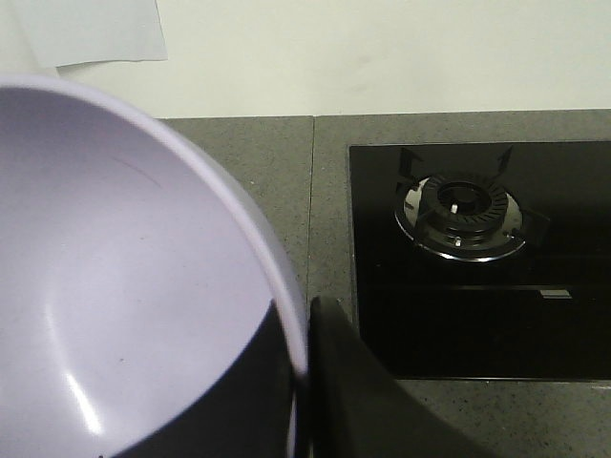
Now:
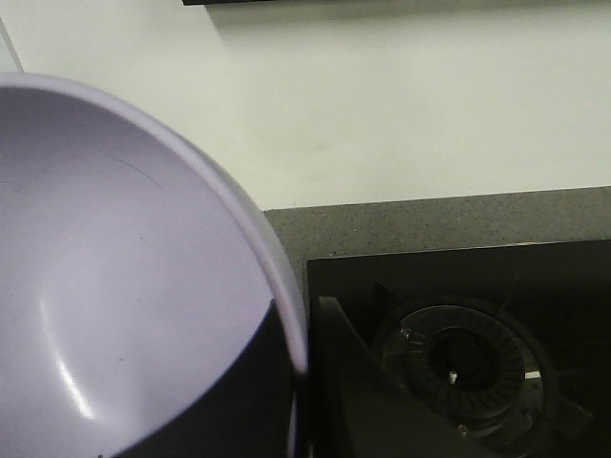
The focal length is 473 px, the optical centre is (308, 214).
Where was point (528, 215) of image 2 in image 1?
[529, 125]
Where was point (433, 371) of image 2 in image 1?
[441, 203]
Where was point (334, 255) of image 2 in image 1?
[371, 143]
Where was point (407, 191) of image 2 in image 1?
[432, 105]
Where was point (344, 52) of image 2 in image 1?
out of view
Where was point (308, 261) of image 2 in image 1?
[350, 147]
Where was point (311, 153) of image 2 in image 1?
[358, 66]
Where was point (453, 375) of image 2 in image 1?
[455, 206]
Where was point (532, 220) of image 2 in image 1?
[531, 128]
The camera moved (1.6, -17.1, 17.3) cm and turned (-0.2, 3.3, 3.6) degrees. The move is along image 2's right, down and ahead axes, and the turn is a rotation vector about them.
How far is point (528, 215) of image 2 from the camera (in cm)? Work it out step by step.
Match in image 1: (529, 125)
Lens distortion: small
Corrected for the turn = (529, 125) rotated by (0.2, -3.3, -3.6) degrees = (491, 113)
Disparity in y = 113 - 215 = -102 px
Pixels from centre = 113 - 214 = -101 px
Depth = (focal length · move down - pixels from centre · move ahead) / disparity = (473 · (-17.1) - (-101) · 17.3) / (-102) = (-8088.3 - (-1747.3)) / (-102) = -6341 / (-102) = 62.2 cm
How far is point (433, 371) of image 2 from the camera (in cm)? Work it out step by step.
Match in image 1: (441, 203)
Lens distortion: small
Corrected for the turn = (441, 203) rotated by (0.2, -3.3, -3.6) degrees = (411, 194)
Disparity in y = 194 - 371 = -177 px
Pixels from centre = 194 - 214 = -20 px
Depth = (focal length · move down - pixels from centre · move ahead) / disparity = (473 · (-17.1) - (-20) · 17.3) / (-177) = (-8088.3 - (-346)) / (-177) = -7742.3 / (-177) = 43.7 cm
